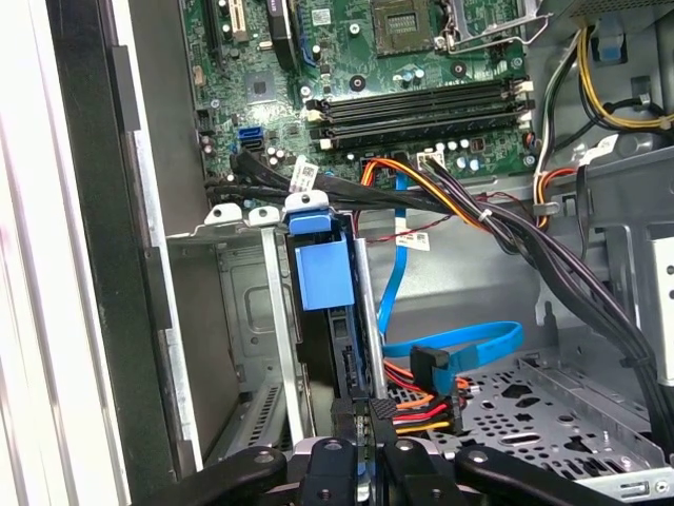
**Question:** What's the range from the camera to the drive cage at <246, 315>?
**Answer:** It's roughly 32.3 cm from the lens.

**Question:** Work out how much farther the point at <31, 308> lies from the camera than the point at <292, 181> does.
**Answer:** Just about 8.9 cm.

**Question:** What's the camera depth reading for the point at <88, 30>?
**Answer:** 15.0 cm.

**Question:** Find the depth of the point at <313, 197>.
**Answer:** About 16.8 cm.

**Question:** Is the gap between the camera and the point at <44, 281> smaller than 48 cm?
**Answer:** Yes.

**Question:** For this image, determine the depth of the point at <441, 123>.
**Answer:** Depth: 29.4 cm.

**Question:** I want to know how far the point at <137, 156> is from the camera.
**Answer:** It's about 15.8 cm away.

